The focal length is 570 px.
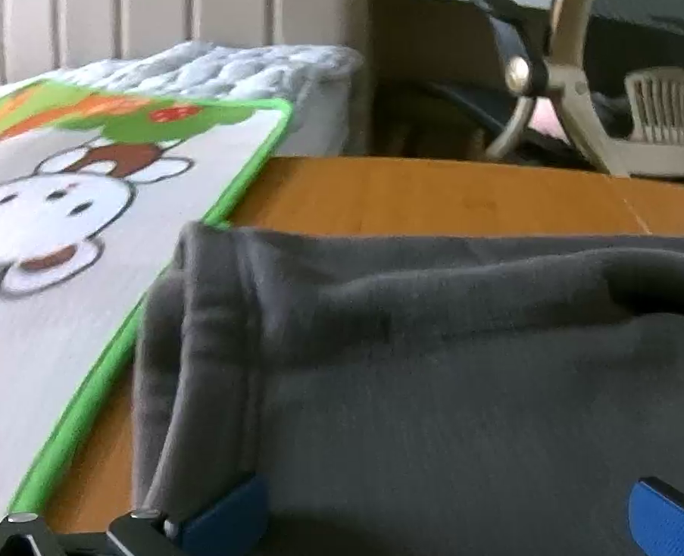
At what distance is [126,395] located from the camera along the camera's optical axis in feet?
0.689

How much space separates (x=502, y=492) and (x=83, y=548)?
0.386ft

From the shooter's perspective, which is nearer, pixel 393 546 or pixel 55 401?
pixel 393 546

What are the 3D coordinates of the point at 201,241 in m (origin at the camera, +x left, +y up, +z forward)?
(0.061, 0.017, 0.240)

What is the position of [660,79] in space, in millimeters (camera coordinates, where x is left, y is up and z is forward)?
(-484, 333, 761)

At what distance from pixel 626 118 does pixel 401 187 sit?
0.584 meters

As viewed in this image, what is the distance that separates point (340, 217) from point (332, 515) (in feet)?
0.710

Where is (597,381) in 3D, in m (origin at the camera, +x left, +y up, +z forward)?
(-0.091, -0.036, 0.186)

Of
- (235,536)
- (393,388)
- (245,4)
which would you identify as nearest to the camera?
(235,536)

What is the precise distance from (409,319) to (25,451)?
0.497 feet

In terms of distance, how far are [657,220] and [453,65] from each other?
4.300 feet

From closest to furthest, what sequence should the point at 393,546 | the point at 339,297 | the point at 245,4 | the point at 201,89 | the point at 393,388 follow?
1. the point at 393,546
2. the point at 393,388
3. the point at 339,297
4. the point at 201,89
5. the point at 245,4

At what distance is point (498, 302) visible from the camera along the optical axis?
0.683 feet

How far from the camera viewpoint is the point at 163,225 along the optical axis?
327mm

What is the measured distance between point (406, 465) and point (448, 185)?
0.846ft

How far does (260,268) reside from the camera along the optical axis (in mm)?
223

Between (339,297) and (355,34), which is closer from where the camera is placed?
(339,297)

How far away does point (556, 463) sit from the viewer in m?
0.160

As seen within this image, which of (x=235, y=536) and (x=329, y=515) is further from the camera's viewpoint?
(x=329, y=515)

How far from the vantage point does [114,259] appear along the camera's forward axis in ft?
0.964

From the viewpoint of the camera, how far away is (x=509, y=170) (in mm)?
413

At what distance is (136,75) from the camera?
0.911 meters

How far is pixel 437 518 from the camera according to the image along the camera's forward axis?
14.7 centimetres
